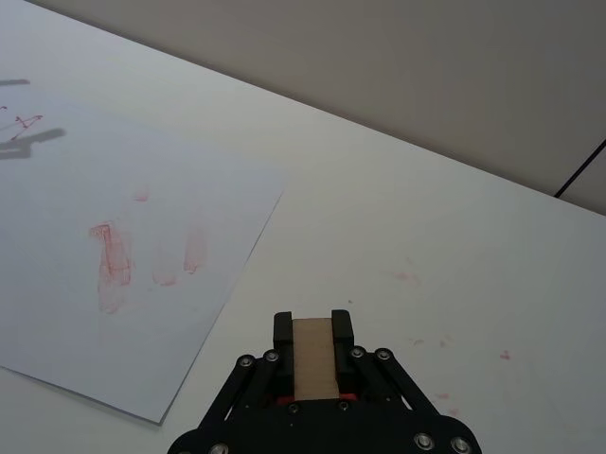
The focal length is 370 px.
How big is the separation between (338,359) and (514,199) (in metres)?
0.310

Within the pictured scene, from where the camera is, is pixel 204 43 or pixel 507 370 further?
pixel 204 43

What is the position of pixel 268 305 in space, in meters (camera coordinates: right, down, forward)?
(-0.023, 0.051, 0.239)

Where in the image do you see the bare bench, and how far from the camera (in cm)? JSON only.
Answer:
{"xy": [492, 285], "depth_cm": 28.7}

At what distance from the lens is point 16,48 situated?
0.353 metres

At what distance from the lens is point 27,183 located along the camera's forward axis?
0.837 ft

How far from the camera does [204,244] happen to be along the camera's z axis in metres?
0.256

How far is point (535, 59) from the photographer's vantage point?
35.0 cm

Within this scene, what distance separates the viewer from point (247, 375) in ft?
0.449

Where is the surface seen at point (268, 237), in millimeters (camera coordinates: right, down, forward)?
(-26, 8, 271)

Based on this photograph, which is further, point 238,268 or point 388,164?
point 388,164

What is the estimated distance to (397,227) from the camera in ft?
0.999

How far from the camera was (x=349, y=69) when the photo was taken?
15.70 inches

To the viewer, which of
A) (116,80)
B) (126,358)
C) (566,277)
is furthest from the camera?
(116,80)

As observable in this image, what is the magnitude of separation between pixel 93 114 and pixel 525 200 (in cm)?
41.3

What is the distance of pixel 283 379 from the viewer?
140 millimetres

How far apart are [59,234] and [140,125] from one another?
4.81 inches

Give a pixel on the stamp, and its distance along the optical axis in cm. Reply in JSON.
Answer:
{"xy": [312, 357], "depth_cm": 14.9}

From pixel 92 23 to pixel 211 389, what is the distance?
1.467ft
